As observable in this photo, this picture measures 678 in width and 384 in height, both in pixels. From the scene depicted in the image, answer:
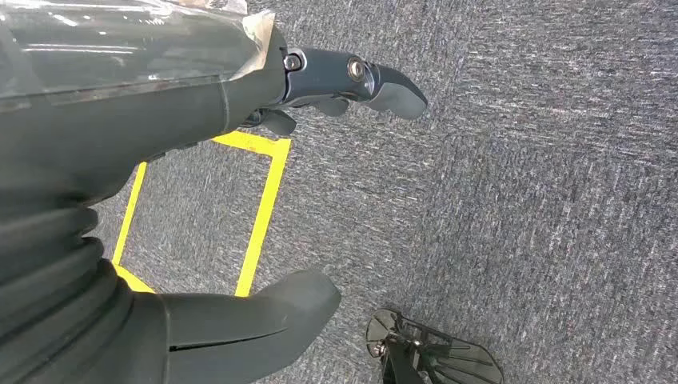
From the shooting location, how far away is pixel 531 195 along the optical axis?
1.313 ft

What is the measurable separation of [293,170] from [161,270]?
1.046 ft

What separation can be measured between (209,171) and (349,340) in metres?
0.358

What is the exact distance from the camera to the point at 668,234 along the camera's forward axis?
0.350m

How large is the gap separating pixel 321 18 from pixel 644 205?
0.476m

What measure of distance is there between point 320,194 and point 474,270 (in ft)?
0.752

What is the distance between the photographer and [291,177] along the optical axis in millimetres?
526

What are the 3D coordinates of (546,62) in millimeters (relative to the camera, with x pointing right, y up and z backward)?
(245, 155, -405)

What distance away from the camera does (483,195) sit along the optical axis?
0.420 m

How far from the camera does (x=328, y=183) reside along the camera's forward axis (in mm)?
501

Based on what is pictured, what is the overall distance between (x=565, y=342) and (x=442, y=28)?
0.406m

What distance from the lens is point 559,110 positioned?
396 millimetres

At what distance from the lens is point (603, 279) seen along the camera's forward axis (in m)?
0.368

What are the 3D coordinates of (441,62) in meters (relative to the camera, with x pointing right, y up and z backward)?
(0.134, 0.173, -0.452)

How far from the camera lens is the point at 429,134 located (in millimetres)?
451

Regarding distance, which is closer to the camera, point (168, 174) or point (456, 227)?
point (456, 227)

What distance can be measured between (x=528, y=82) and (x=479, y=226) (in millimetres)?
182

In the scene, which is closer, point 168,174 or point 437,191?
point 437,191

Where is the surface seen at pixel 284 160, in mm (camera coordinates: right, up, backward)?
(-85, 53, -537)

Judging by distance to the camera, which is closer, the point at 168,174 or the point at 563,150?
the point at 563,150

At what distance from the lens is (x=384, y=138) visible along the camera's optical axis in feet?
1.554
